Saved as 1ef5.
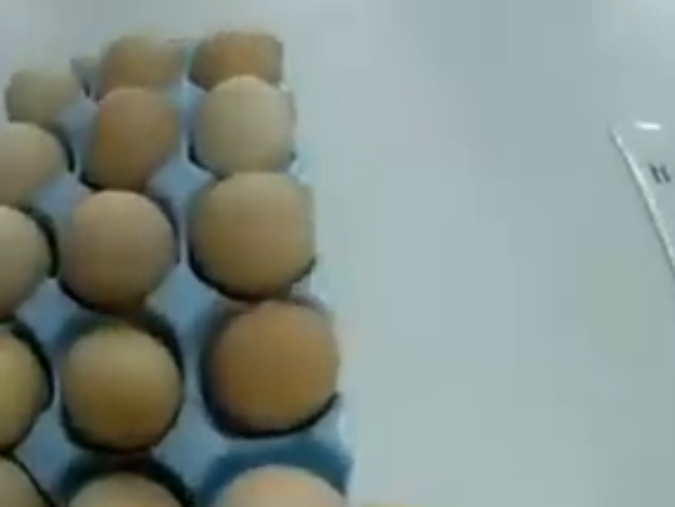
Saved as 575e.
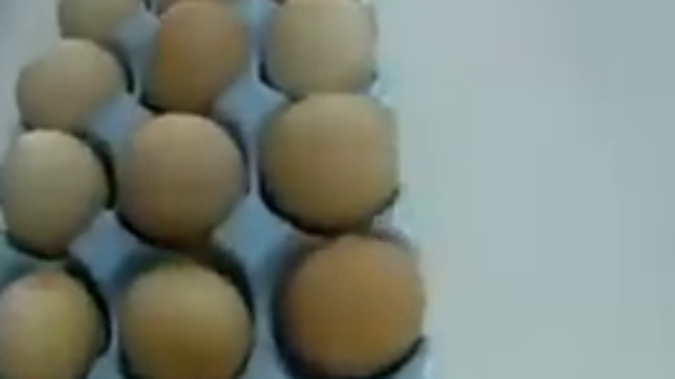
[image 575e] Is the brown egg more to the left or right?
left
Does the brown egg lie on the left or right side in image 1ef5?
left
